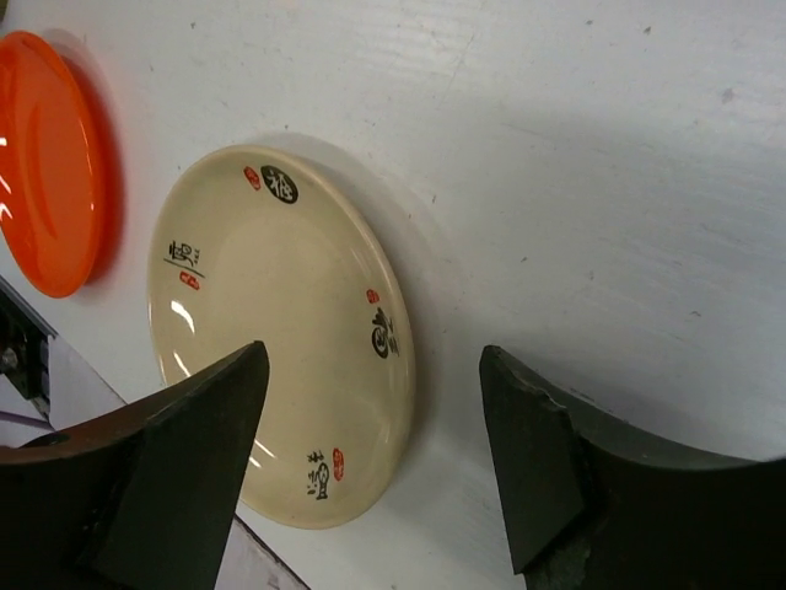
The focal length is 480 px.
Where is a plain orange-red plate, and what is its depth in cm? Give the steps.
Position in the image: (49, 159)
Endpoints: (56, 53), (56, 298)
Size in pixels = 298 − 53 = 245 px
Real size ≈ 14.0 cm
Depth = focal length × real size / size in pixels = 480 × 14.0 / 245 = 27.4 cm
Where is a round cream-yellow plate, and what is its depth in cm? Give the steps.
Position in the image: (272, 320)
Endpoints: (182, 173), (386, 488)
Size in pixels = √((386 − 182)² + (488 − 173)²) = 375 px
Real size ≈ 14.6 cm
Depth = focal length × real size / size in pixels = 480 × 14.6 / 375 = 18.7 cm
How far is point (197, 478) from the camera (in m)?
0.095
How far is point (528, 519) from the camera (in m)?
0.096
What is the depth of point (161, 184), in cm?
23.8
